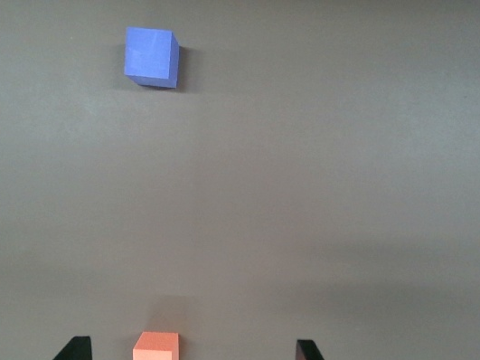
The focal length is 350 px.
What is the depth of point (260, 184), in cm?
53.6
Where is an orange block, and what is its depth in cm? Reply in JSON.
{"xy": [155, 359], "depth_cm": 53.1}
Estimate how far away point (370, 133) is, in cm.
51.7
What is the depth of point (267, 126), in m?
0.521
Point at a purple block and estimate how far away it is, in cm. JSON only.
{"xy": [152, 56], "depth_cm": 45.2}
